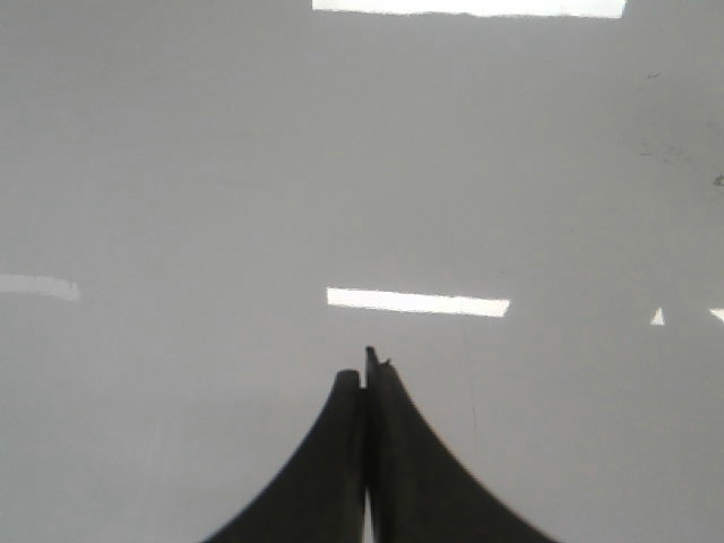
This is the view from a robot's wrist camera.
How far away from the viewer does the surface at [701, 520] sit? Round it.
Approx. 35 cm.
Let me know the depth of the surface at [184, 479]. Round it.
Approx. 36 cm.
Is the surface at [192, 516] at less than 19 cm from the camera?
No.
the depth at the surface at [487, 40]? Round it.
Approx. 40 cm.
